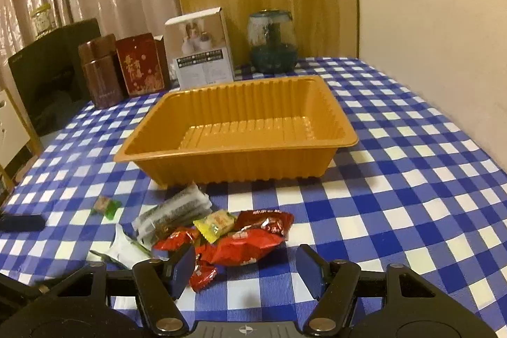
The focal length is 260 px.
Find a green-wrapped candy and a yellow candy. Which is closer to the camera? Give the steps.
Green-wrapped candy: pixel (106, 207), depth ≈ 29.5 cm
Yellow candy: pixel (216, 220), depth ≈ 25.3 cm
Compare the depths: 25.3 < 29.5
Closer: yellow candy
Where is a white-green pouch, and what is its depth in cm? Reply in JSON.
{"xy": [124, 249], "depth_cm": 23.2}
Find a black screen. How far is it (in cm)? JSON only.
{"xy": [54, 67], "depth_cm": 67.0}
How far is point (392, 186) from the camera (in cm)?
27.5
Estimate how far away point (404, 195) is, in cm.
26.0
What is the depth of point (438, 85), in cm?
38.4
